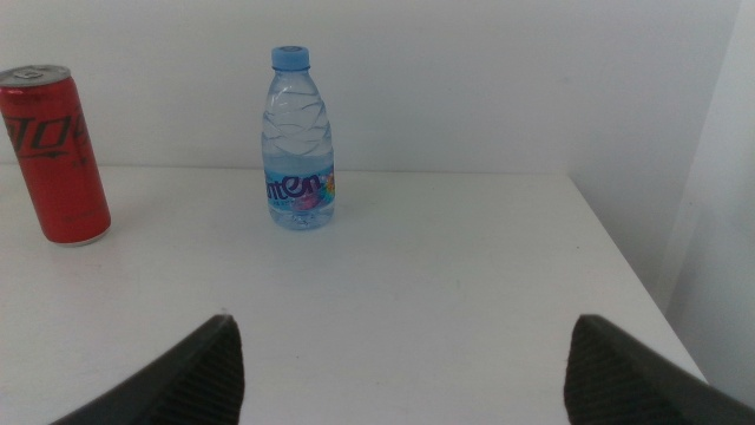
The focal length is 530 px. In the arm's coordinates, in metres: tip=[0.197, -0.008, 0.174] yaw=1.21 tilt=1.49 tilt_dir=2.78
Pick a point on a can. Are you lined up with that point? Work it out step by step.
Can: at (54, 152)
Going straight down, the gripper lands: below the image
Error right in the image ≈ -0.273 m
Error up in the image ≈ 0.328 m
Image right, in the arm's axes = (cos(yaw), sin(yaw)) = (cos(1.21), sin(1.21)) = (0.353, 0.936)
Image up, in the arm's axes = (-sin(yaw), cos(yaw)) = (-0.936, 0.353)
Move = error right · image right + error up · image up = -0.273 · (0.353, 0.936) + 0.328 · (-0.936, 0.353) = (-0.403, -0.140) m
Goal = tip + move = (0.197, -0.008) + (-0.403, -0.140) = (-0.206, -0.148) m
Distance to move = √((-0.403)² + (-0.140)²) = 0.427 m
Lined up (within 0.02 m)? 0.427 ≥ 0.02, so no
